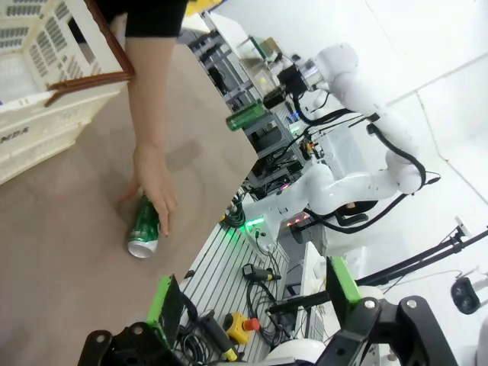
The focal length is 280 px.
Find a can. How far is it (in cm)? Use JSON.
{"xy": [145, 234], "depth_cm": 49.8}
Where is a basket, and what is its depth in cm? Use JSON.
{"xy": [55, 64], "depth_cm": 39.1}
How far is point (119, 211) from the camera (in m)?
0.52
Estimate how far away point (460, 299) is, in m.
0.86
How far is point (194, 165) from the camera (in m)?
0.91
